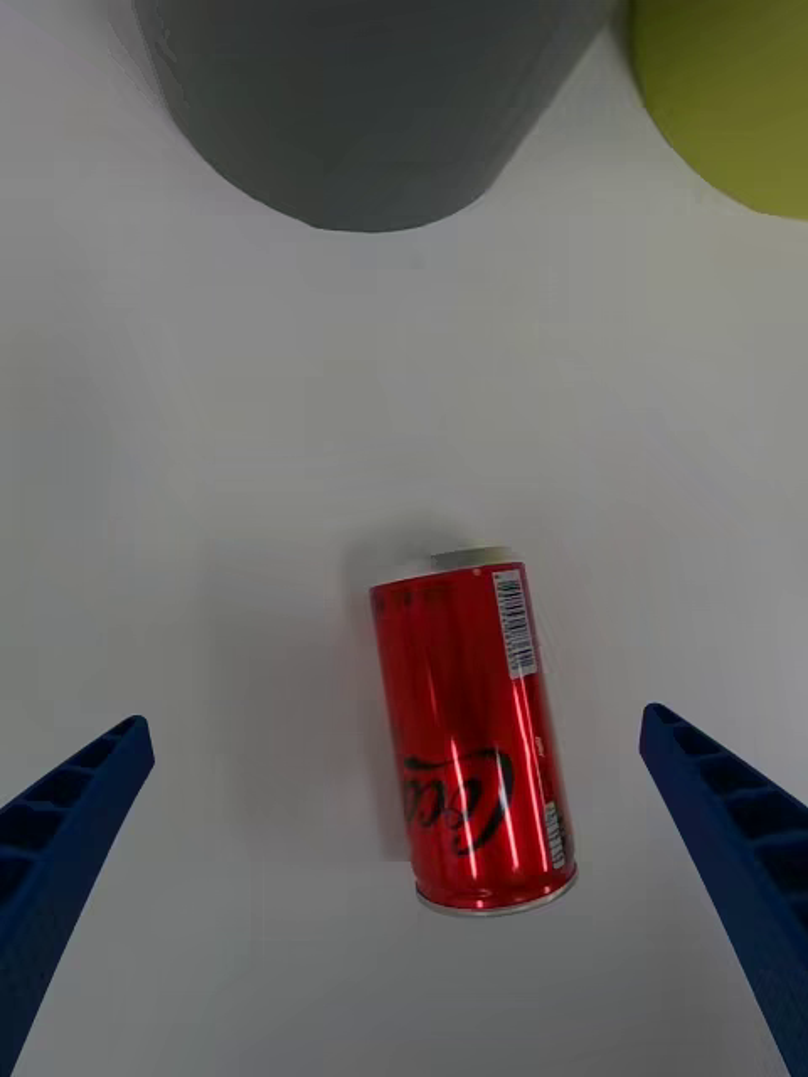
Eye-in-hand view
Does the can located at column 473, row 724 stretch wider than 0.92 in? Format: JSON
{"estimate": true}

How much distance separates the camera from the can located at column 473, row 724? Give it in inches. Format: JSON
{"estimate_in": 8}

